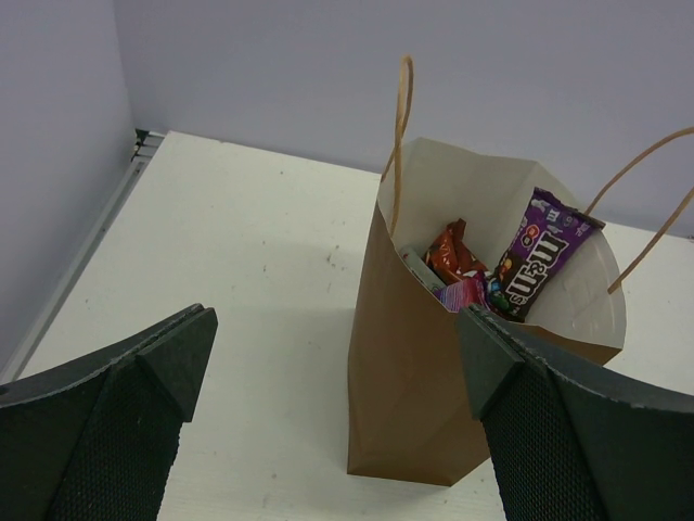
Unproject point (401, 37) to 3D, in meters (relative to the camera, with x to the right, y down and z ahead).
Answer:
(0.069, -0.328, 0.608)

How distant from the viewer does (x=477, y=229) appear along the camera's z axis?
0.432 m

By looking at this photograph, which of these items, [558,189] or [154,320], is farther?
[154,320]

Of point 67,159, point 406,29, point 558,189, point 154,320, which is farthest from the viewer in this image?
point 406,29

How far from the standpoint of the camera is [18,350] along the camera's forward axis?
0.450m

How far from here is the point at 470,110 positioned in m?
0.691

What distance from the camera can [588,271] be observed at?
31.8cm

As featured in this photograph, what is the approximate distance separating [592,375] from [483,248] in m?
0.377

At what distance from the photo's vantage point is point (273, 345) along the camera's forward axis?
19.70 inches

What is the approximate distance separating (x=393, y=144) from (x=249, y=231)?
11.82 inches

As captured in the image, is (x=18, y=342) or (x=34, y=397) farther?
(x=18, y=342)

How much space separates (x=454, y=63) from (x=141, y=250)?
0.523 metres

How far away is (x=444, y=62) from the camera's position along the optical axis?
0.634 meters

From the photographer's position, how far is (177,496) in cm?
37.9

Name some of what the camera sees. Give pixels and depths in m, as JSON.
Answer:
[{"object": "bag", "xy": [418, 375], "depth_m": 0.280}, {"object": "dark brown candy packet", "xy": [538, 261], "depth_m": 0.344}]

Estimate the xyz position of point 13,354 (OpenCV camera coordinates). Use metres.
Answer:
(-0.364, 0.096, 0.446)

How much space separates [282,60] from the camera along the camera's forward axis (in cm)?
63.4

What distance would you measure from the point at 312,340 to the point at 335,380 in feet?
0.190
